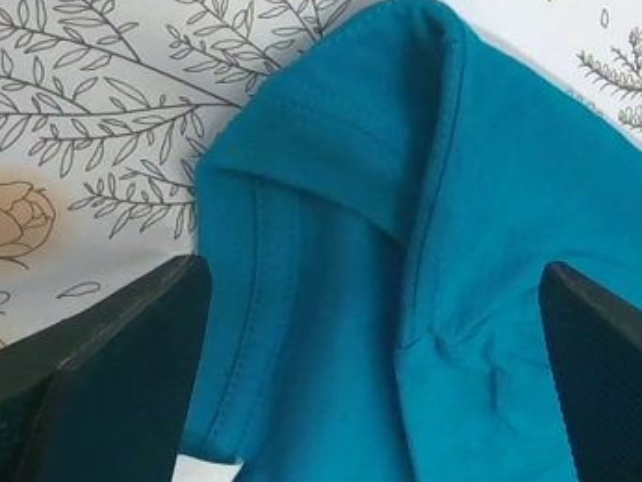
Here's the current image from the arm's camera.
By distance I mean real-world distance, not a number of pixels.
- distance the point at <492, 386> to the point at <56, 364>: 13.3 cm
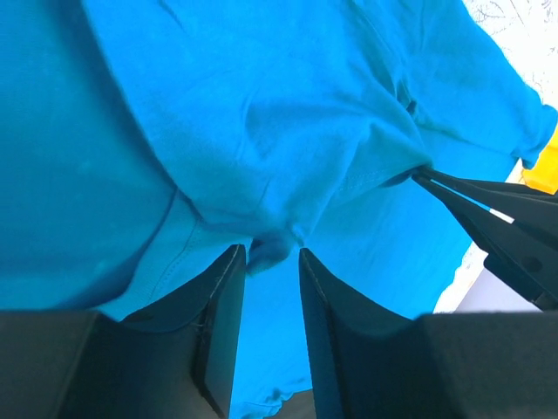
- distance the point at <503, 278> to the point at <105, 56>: 24.5 cm
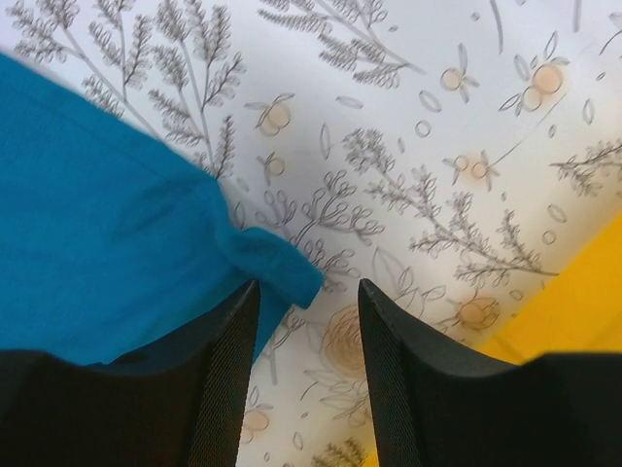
- distance the point at <300, 262> to the point at <299, 417>: 8.1 cm
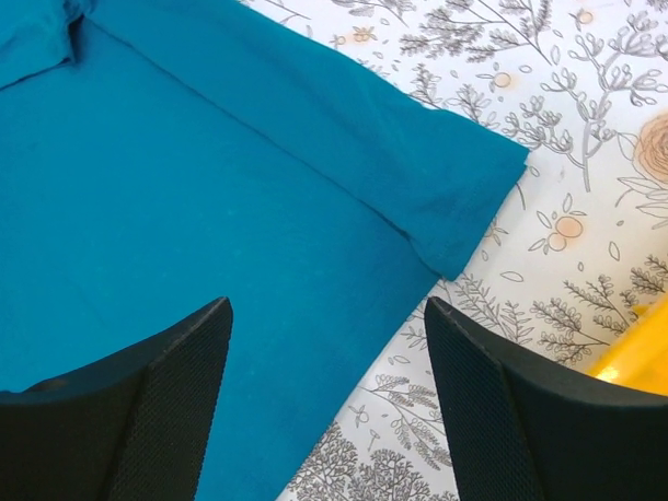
- distance the point at <484, 253> to the point at <279, 266>: 12.2 cm
